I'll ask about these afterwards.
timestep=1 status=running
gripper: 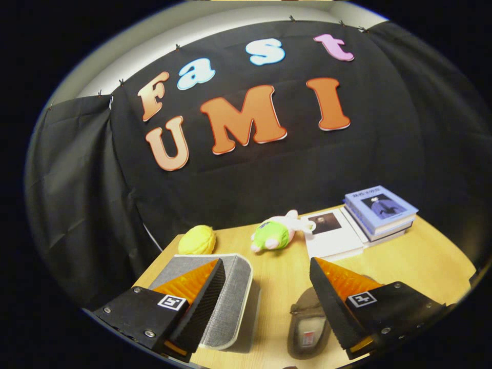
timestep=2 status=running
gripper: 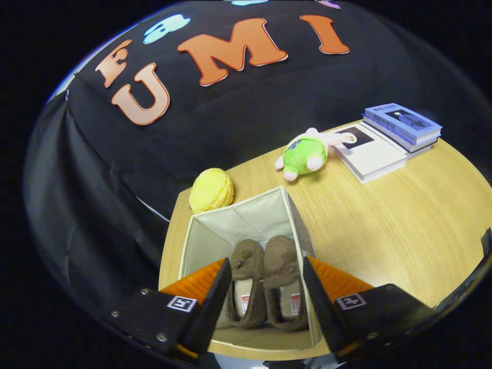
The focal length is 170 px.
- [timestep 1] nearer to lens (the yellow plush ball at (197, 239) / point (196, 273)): Point (196, 273).
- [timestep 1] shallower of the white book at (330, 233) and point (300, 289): Point (300, 289).
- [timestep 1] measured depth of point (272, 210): 32.7 inches.
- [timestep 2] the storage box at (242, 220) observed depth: 11.8 inches.
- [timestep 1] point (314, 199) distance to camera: 30.1 inches.
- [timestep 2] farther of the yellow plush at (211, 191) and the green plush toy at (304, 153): The yellow plush.
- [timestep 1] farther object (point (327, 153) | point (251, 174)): Point (251, 174).
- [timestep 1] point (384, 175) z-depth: 25.1 inches.
